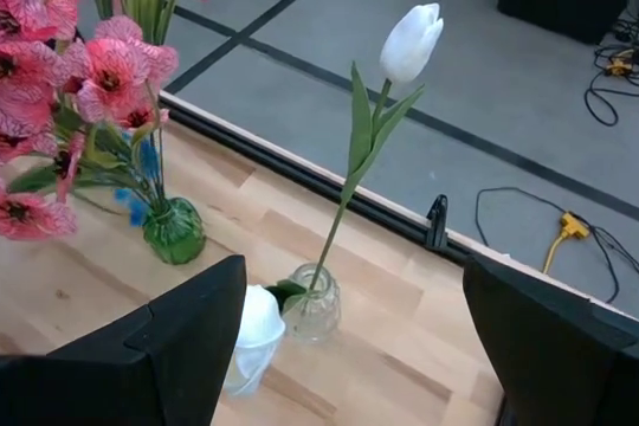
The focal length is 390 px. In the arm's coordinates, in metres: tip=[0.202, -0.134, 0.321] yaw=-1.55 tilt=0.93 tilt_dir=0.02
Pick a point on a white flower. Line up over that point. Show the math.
White flower: at (413, 37)
Going straight down, the gripper lands at: (336, 405)
Error right in the picture ≈ 0.037 m
Error up in the picture ≈ 0.153 m
Picture right, in the arm's axes = (cos(yaw), sin(yaw)) = (cos(-1.55), sin(-1.55)) = (0.021, -1.000)
Picture up, in the arm's axes = (-sin(yaw), cos(yaw)) = (1.000, 0.021)
Move = error right * picture right + error up * picture up = 0.037 * (0.021, -1.000) + 0.153 * (1.000, 0.021) = (0.154, -0.034) m
Target = tip + move = (0.202, -0.134) + (0.154, -0.034) = (0.356, -0.168) m
Length of the move = sqrt(0.154^2 + (-0.034)^2) = 0.158 m
Lined up already (within 0.02 m)? 0.158 >= 0.02, so no
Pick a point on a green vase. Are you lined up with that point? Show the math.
Green vase: at (173, 228)
Going straight down, the gripper lands at: (336, 405)
Error right in the picture ≈ -0.184 m
Error up in the picture ≈ 0.174 m
Picture right, in the arm's axes = (cos(yaw), sin(yaw)) = (cos(-1.55), sin(-1.55)) = (0.021, -1.000)
Picture up, in the arm's axes = (-sin(yaw), cos(yaw)) = (1.000, 0.021)
Move = error right * picture right + error up * picture up = -0.184 * (0.021, -1.000) + 0.174 * (1.000, 0.021) = (0.170, 0.188) m
Target = tip + move = (0.202, -0.134) + (0.170, 0.188) = (0.372, 0.054) m
Length of the move = sqrt(0.170^2 + 0.188^2) = 0.253 m
Lined up (within 0.02 m)? 0.253 >= 0.02, so no
